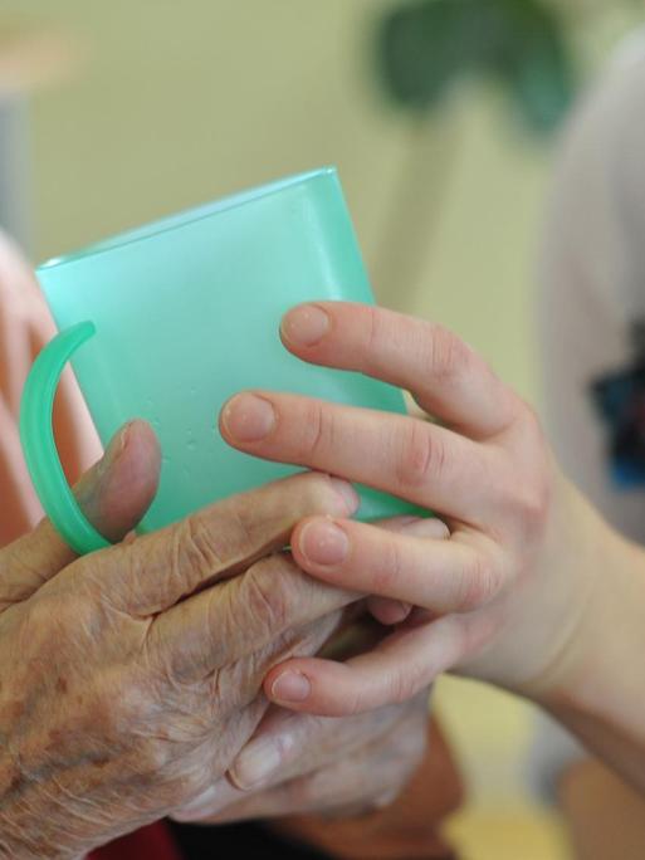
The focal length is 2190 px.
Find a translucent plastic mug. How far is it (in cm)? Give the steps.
Position in the image: (198, 342)
Opposite edges: (35, 485), (345, 206)
Size in the image = √((345 - 35)² + (485 - 206)²) = 417 px
True size ≈ 11.0 cm
Distance from the camera = focal length · true size / size in the image = 2190 · 11.0 / 417 = 57.8 cm
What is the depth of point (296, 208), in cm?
57.0
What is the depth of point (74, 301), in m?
0.584
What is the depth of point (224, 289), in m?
0.572
